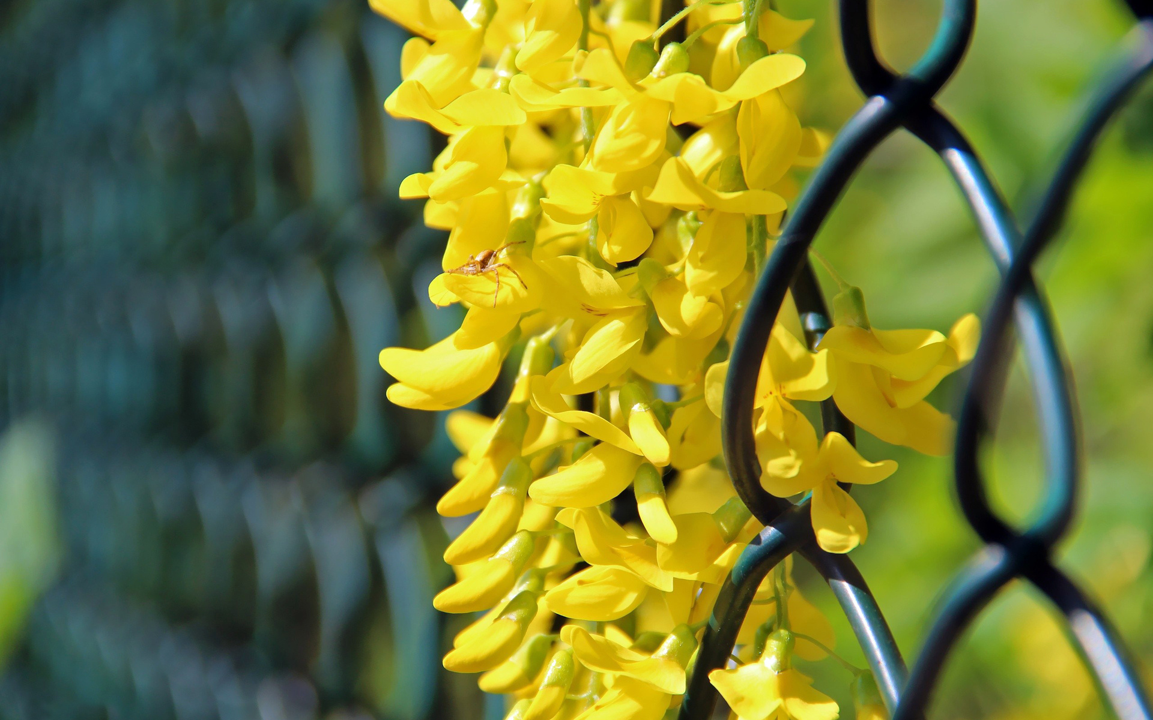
(1) Please work out how wide the yellow flower at [898, 379] is. Answer in cm. Answer in JSON.
Solution: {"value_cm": 1.6}
(2) Not the length, the width: how wide is the flower bud at [493, 518], in cm? Answer in JSON.
Solution: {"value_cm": 0.6}
(3) Which is nearer in depth, the yellow petal at [707, 197] or the flower bud at [493, 518]? Answer in JSON.
Solution: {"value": "yellow petal"}
(4) Find the distance between the small spider and the camera. Answer in cm. Answer in JSON.
Solution: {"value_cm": 16.7}
